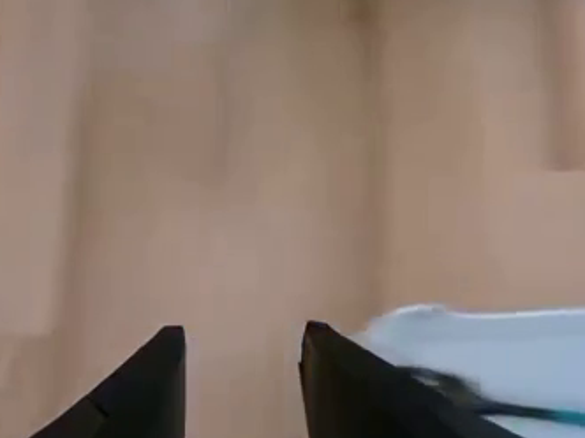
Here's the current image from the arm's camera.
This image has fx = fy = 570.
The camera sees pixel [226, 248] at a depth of 9.5 inches.
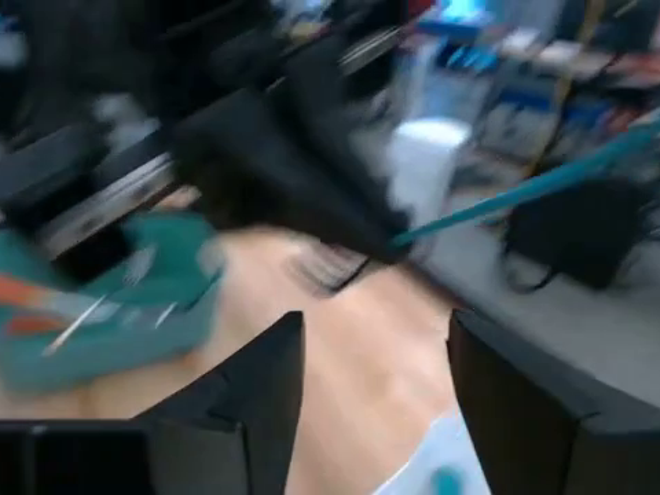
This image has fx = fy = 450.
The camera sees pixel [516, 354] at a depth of 3.2 inches.
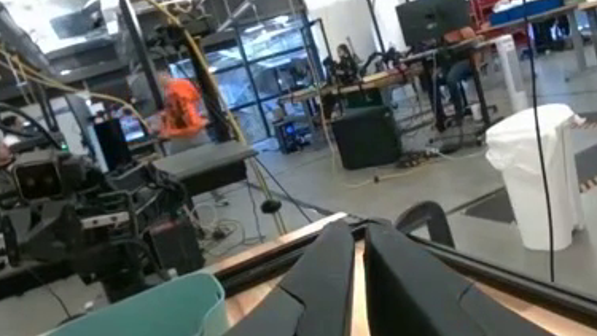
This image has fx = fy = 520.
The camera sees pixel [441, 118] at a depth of 192.8 inches.
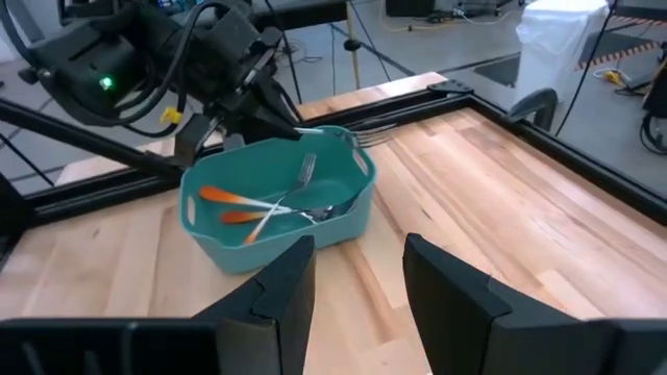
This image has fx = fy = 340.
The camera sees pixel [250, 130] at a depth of 14.3 inches.
